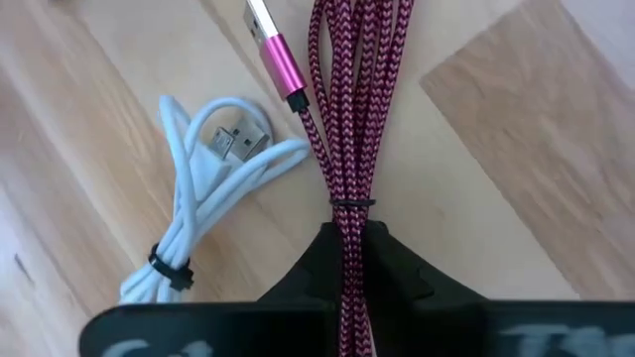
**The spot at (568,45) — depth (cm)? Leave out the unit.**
9.7

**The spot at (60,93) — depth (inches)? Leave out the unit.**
5.3

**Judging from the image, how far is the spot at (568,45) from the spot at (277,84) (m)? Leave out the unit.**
0.091

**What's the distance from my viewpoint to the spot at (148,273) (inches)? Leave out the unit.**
4.2

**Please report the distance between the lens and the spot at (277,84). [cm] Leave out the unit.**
10.5

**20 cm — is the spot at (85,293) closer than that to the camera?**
Yes

